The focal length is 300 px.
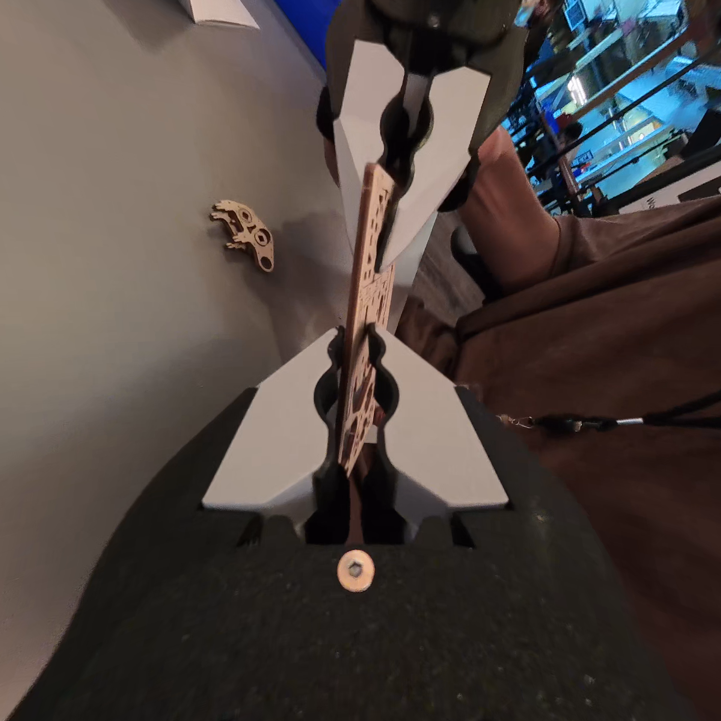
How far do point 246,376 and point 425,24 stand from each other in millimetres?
188

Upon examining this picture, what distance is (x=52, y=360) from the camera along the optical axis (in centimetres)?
11.9

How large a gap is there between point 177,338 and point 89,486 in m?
0.071

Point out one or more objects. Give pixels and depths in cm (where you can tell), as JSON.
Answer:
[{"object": "thin laser-cut wooden sheet", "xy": [370, 296]}, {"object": "white box", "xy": [218, 11], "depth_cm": 25.3}, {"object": "grey table", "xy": [97, 273], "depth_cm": 13.9}]

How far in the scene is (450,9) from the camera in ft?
0.441

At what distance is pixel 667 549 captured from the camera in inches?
7.50

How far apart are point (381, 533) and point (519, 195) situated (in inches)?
13.61

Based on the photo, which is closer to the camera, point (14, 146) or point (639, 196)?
point (14, 146)

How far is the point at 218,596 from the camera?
4.7cm

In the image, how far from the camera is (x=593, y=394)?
0.859ft

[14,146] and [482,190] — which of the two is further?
[482,190]

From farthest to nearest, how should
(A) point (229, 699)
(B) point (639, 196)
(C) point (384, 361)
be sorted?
1. (B) point (639, 196)
2. (C) point (384, 361)
3. (A) point (229, 699)

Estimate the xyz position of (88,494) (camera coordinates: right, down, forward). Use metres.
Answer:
(-0.103, 0.051, 0.115)

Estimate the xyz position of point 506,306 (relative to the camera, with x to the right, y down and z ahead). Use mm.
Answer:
(169, -63, 349)

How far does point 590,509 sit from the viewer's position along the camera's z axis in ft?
0.745

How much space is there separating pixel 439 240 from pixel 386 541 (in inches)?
83.10

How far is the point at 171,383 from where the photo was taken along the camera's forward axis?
5.74 inches

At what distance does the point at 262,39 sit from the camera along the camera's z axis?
0.950 ft
